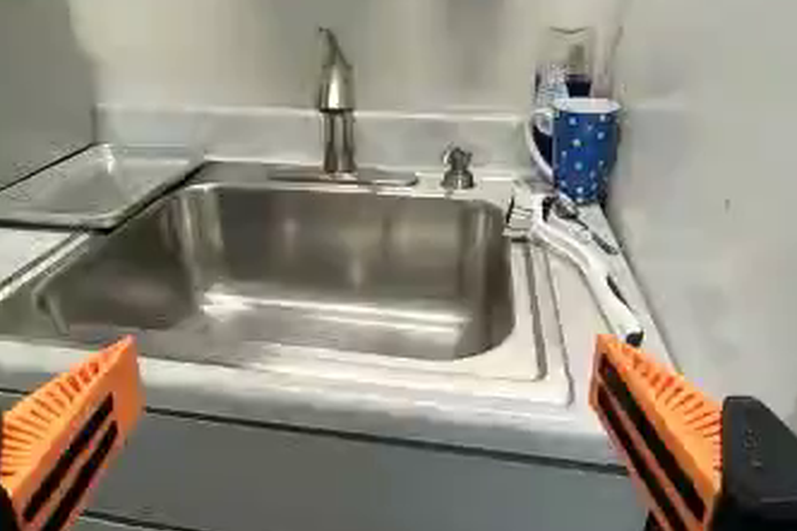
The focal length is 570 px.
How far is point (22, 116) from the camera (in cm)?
89.6
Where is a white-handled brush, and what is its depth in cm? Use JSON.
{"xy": [591, 263], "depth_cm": 63.0}
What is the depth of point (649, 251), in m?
0.620
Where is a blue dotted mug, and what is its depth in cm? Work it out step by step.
Position in the image: (579, 154)
Edge pixels: (583, 203), (587, 99)
Size in pixels = sqrt((587 - 583)**2 + (203 - 99)**2) = 104 px
Actual size ~ 14.6 cm
Distance = focal length * actual size / size in pixels = 570 * 14.6 / 104 = 80.0 cm
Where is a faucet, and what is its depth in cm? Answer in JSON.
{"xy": [334, 111], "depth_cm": 92.1}
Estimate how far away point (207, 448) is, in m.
0.528
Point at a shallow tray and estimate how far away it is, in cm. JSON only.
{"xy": [87, 188], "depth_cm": 95.0}
